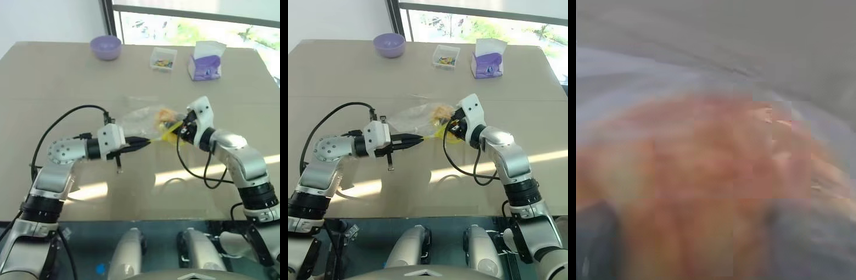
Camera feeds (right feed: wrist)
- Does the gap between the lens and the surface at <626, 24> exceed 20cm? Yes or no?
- Yes
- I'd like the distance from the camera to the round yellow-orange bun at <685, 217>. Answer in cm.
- I'd say 9cm.
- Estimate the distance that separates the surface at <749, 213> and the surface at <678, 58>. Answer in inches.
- Looks like 8in.
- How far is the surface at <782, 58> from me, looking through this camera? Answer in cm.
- Close to 30cm.
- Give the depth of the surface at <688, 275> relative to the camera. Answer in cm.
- 9cm, roughly.
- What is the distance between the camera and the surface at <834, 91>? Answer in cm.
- 27cm.
